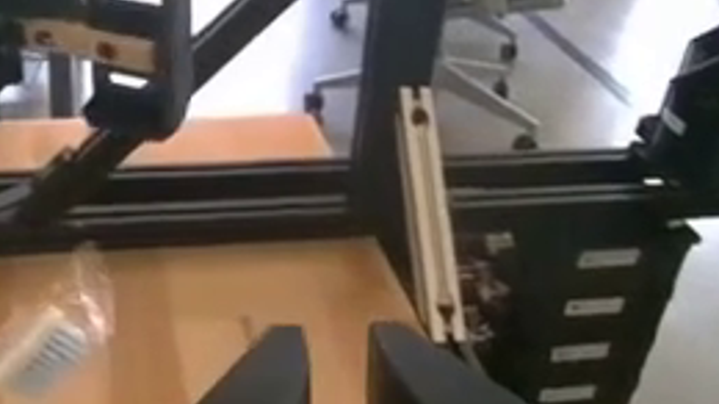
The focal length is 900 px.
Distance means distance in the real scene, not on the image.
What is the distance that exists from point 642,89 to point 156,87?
291.4cm

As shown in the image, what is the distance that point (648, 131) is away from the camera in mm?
688

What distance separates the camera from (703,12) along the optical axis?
12.253 ft

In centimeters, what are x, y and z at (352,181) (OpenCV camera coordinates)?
(-0.6, -1.4, 58.6)

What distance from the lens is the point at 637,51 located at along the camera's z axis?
3285 millimetres

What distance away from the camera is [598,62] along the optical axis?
124.86 inches

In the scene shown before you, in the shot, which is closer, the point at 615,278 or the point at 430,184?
the point at 430,184

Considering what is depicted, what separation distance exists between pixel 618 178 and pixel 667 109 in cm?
5.9

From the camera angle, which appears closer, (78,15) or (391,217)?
(78,15)

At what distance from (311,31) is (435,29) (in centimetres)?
262.2

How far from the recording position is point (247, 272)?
1.789ft

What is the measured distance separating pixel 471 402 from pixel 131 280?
0.467 m

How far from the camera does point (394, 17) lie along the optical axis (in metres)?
0.521

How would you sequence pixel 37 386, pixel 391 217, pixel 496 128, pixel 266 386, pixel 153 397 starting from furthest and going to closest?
pixel 496 128 → pixel 391 217 → pixel 153 397 → pixel 37 386 → pixel 266 386

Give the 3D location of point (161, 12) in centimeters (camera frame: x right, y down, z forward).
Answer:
(-5.6, -5.3, 24.5)

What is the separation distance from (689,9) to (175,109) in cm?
382.8

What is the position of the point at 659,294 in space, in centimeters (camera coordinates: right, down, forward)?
(21.4, 6.7, 67.4)

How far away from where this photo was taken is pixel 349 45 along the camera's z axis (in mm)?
3029

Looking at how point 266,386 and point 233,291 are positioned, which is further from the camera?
point 233,291

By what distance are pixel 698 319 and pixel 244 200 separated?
163.6 cm

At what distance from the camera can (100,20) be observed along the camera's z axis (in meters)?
0.251

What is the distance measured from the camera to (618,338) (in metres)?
0.687

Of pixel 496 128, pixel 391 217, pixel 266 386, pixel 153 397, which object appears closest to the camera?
pixel 266 386
